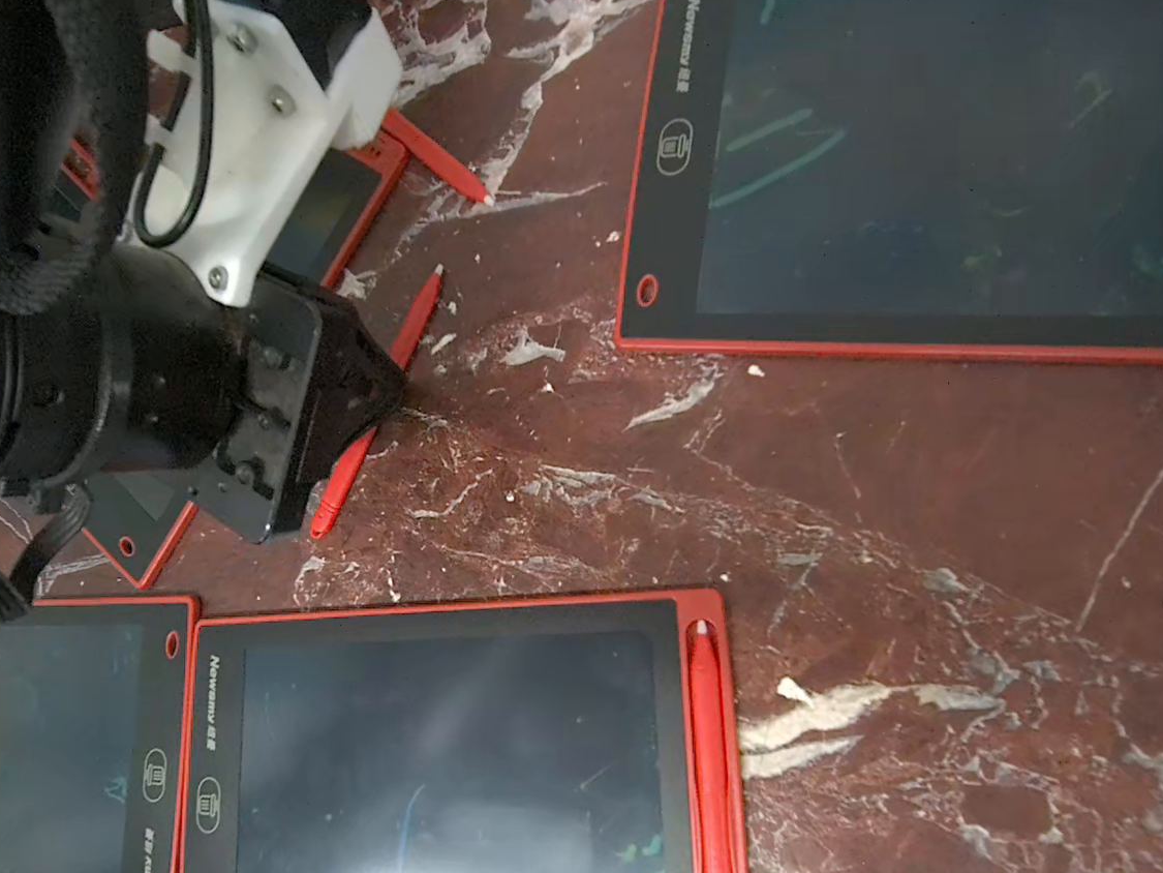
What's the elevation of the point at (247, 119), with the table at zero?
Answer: 0.112 metres
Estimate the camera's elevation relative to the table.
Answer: 0.244 metres
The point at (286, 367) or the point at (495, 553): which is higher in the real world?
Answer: The point at (286, 367)
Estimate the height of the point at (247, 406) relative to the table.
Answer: 0.097 metres
